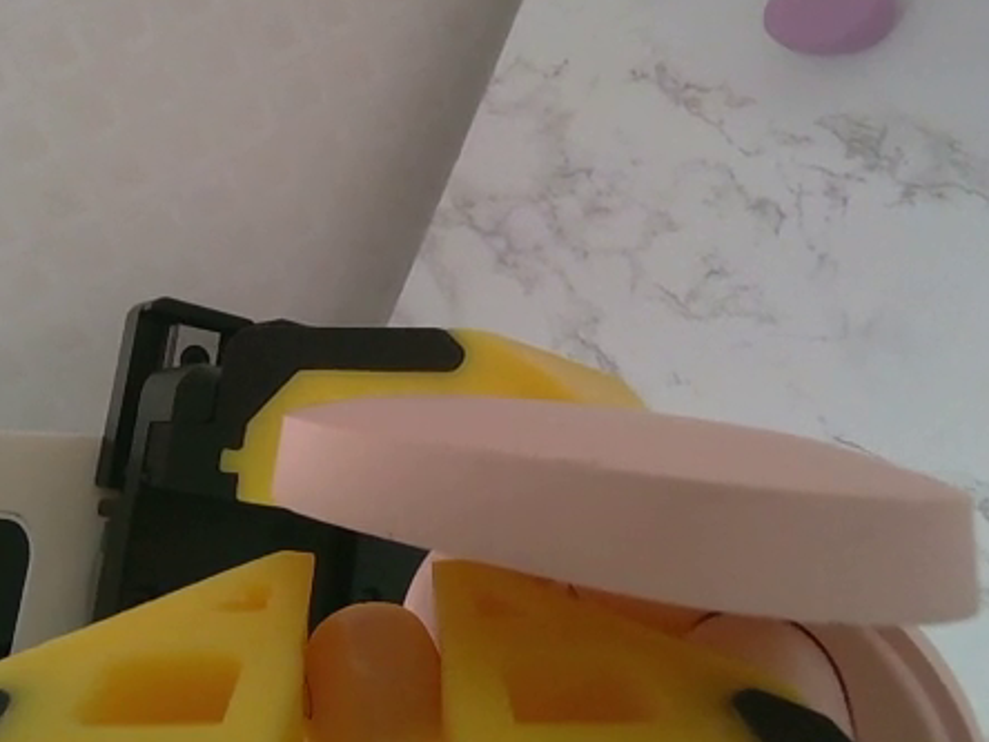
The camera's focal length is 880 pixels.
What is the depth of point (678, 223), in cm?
50.5
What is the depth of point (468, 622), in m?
0.075
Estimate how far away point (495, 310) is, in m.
0.618
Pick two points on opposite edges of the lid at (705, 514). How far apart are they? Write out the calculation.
Actual span: about 5.3 cm
Endpoints: (279, 448), (974, 557)
Apparent span = sqrt((974 - 279)^2 + (557 - 448)^2) = 703 px
